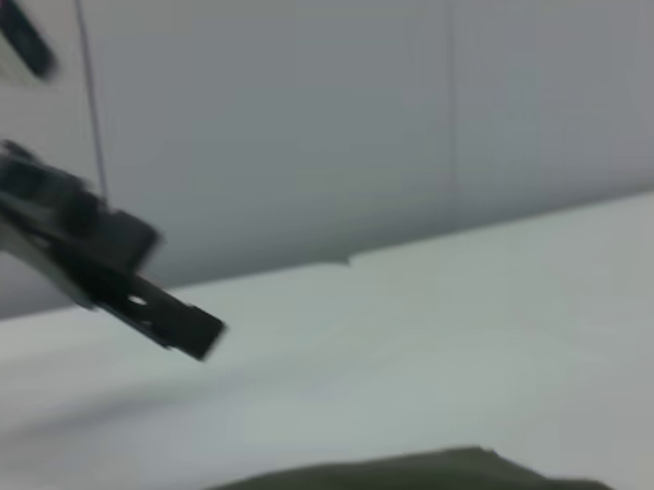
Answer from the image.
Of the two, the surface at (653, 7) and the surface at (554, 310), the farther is the surface at (653, 7).
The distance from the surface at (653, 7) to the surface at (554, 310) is 21.6 inches.
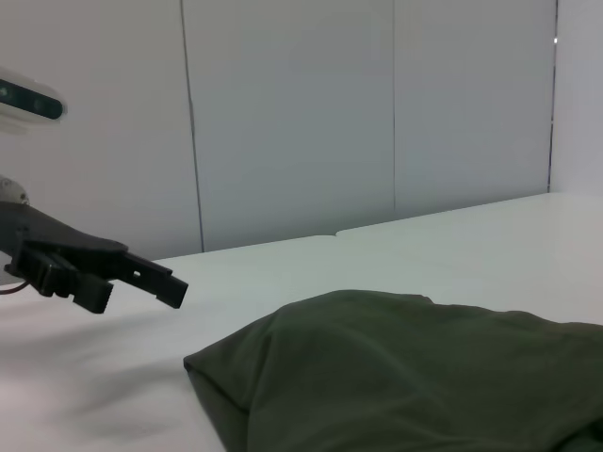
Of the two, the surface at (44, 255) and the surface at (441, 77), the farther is the surface at (441, 77).
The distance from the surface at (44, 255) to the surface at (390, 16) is 31.0 inches.
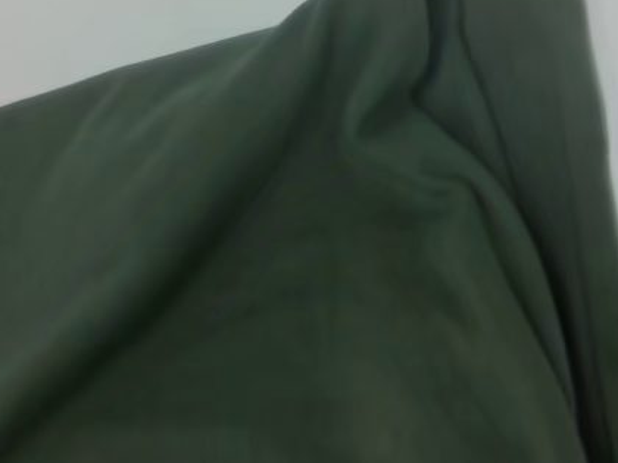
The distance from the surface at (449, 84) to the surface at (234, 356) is 3.8 inches.
